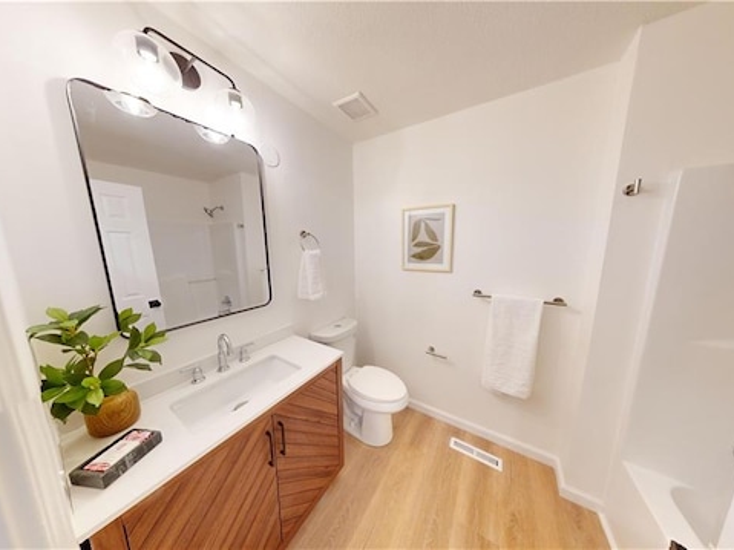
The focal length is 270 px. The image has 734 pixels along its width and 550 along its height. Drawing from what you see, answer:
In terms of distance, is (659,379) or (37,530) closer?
(37,530)

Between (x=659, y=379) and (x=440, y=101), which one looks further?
(x=440, y=101)

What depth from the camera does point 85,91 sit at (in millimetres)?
876

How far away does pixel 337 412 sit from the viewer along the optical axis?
137 cm

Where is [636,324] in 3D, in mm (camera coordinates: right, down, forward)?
(1151, 207, 1086)

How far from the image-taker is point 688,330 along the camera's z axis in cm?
101

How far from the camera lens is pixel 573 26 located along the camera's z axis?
970 mm

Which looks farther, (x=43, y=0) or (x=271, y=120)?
(x=271, y=120)

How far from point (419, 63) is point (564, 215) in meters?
1.00

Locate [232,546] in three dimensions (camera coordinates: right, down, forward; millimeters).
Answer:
(-435, 888, 894)

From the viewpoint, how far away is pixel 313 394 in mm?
1189

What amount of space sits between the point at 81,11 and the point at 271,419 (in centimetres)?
146

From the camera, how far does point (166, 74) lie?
94 centimetres

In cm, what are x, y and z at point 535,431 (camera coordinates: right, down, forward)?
(100, 91, 152)

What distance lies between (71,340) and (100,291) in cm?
22

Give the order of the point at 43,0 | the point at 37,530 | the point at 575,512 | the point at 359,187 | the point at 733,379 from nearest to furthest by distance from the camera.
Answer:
the point at 37,530, the point at 43,0, the point at 733,379, the point at 575,512, the point at 359,187

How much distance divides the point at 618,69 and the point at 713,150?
513 millimetres

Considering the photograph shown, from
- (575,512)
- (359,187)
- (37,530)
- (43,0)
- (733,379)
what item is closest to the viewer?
(37,530)

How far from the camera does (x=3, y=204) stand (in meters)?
0.75

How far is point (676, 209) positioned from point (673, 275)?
249mm

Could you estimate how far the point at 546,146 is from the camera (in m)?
1.31

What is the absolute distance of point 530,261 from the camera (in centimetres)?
141

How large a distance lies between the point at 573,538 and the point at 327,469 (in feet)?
3.79
